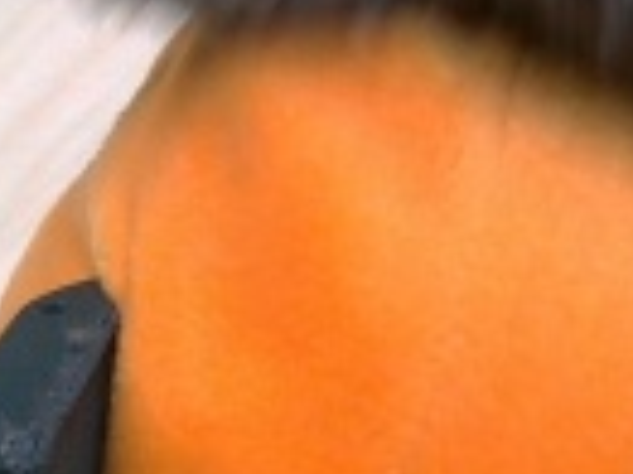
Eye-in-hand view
Operator: distance camera point (330, 311)
Tell me briefly.
Robot: In this image, the depth of point (330, 311) is roughly 0.076 meters.
Operator: How much distance separates the camera from point (195, 340)? Tell me briefly.
Robot: In this image, the depth of point (195, 340) is roughly 0.079 meters.
Operator: Point (398, 461) is how far from the camera? Tell me briefly.
Robot: Seen from the camera, point (398, 461) lies at a depth of 0.072 meters.
Operator: What's the depth of point (215, 311) in this frame? Tell me briefly.
Robot: Point (215, 311) lies at roughly 0.079 meters from the camera.
Operator: If I'm looking through this camera, how far away is point (137, 249)? Tell me briefly.
Robot: The estimated depth of point (137, 249) from the camera is 0.085 meters.
